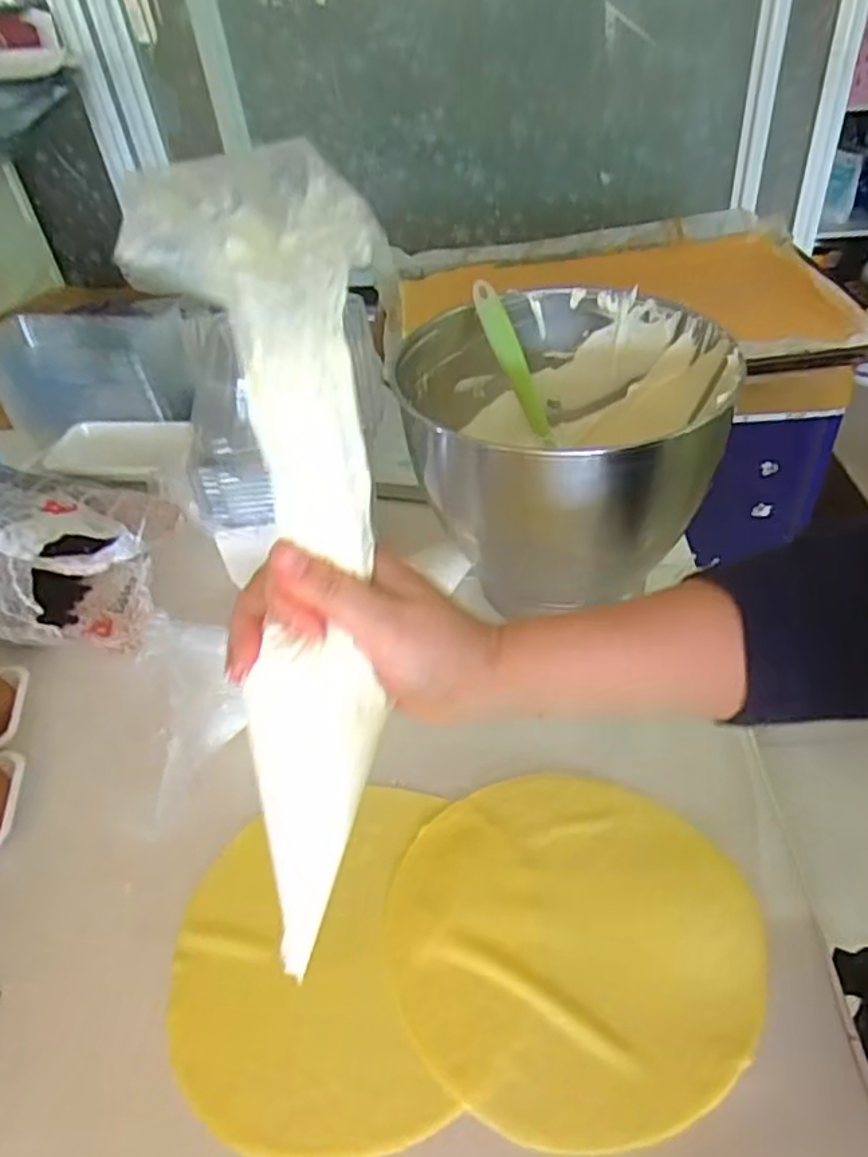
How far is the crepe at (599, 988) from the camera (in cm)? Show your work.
Edge pixels: (572, 775), (572, 1156)
Physical span ≈ 22.9 cm
Apparent span = 1156 − 775 = 381 px
Focal length ≈ 750 px
Depth = focal length × physical span ÷ apparent span = 750 × 22.9 ÷ 381 = 45.1 cm
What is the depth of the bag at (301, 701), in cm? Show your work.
Edge pixels: (127, 176), (307, 956)
Physical span ≈ 34.2 cm
Apparent span = √((307 − 127)² + (956 − 176)²) = 800 px
Depth = focal length × physical span ÷ apparent span = 750 × 34.2 ÷ 800 = 32.1 cm
